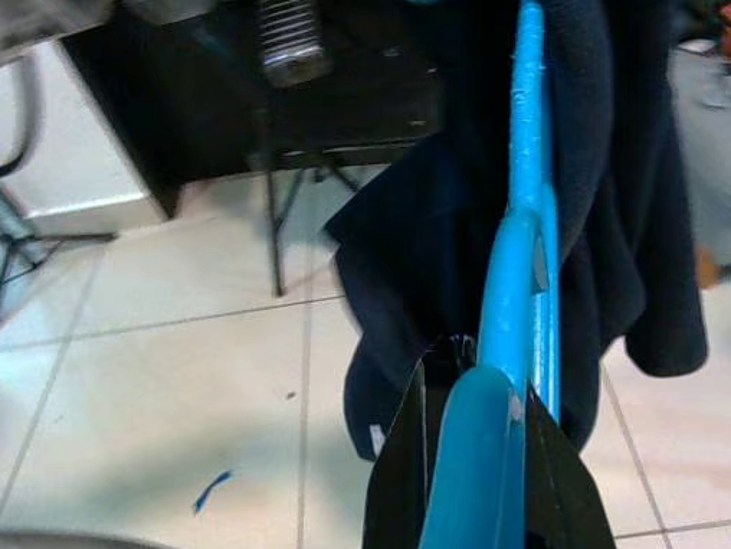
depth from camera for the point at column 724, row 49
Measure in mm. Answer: 931 mm
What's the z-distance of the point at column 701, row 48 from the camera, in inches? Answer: 38.1 in
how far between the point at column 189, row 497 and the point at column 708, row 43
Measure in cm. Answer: 118.5 cm
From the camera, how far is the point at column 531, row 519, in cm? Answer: 6.5 cm
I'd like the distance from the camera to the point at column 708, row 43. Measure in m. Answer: 0.964 m
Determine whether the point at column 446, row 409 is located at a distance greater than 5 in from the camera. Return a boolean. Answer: false
